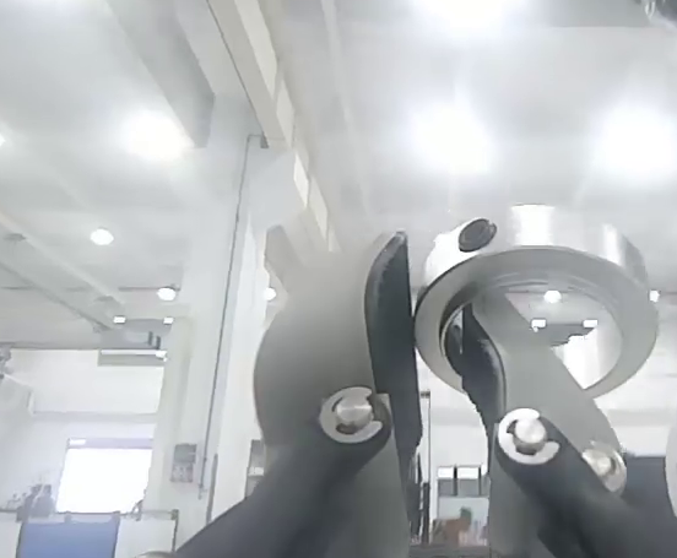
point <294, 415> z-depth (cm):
10.7
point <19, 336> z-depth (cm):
683.0
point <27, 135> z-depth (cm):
588.3
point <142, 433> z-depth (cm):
677.9
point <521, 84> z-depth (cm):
612.4
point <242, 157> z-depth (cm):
704.0
